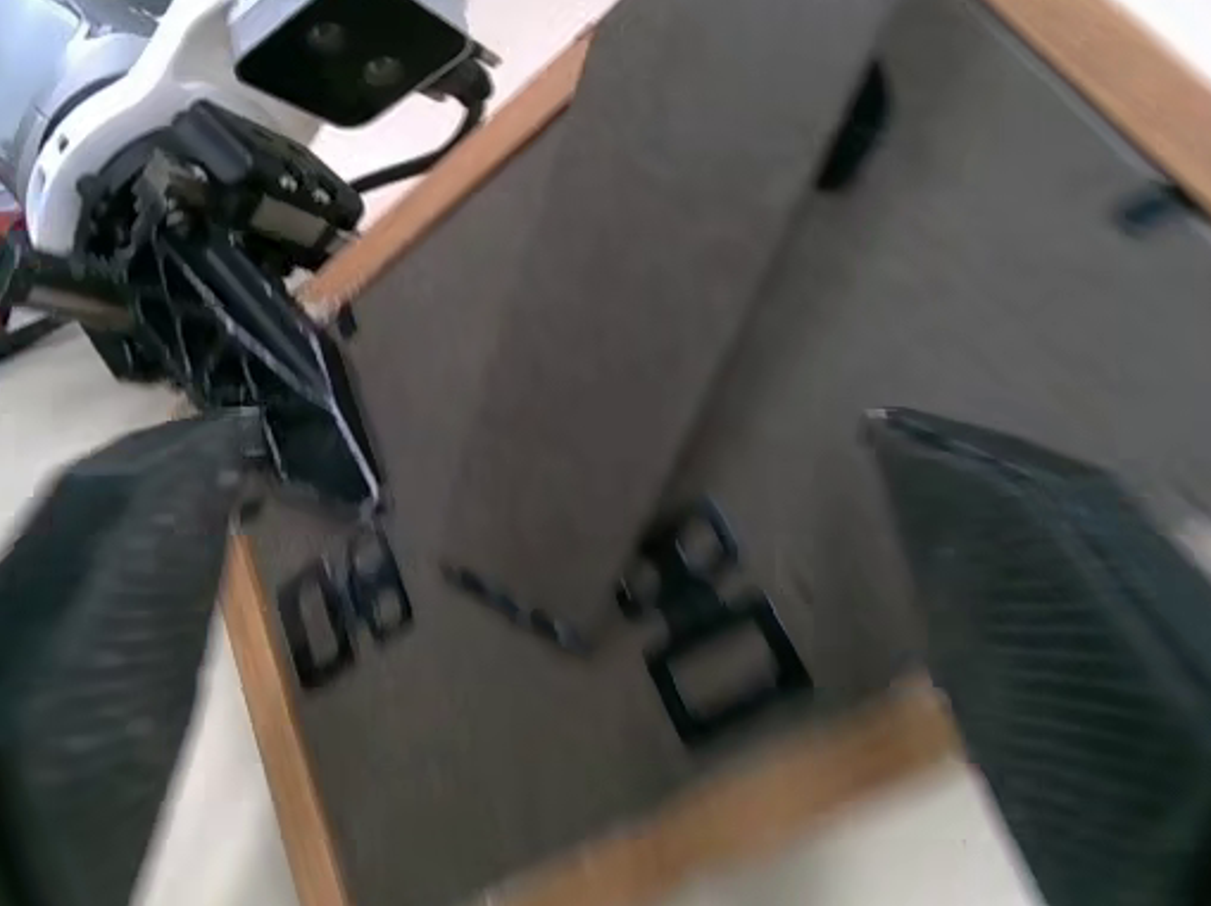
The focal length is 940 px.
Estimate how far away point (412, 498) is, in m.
0.160
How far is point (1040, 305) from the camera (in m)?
0.108
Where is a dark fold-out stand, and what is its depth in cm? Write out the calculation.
Position in the image: (622, 369)
Opposite edges: (333, 846), (1082, 102)
Apparent span = √((1082 − 333)² + (846 − 102)²) = 1056 px
Real span ≈ 15.3 cm
Distance from the camera = focal length × real span / apparent span = 940 × 15.3 / 1056 = 13.6 cm
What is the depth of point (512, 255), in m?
0.160
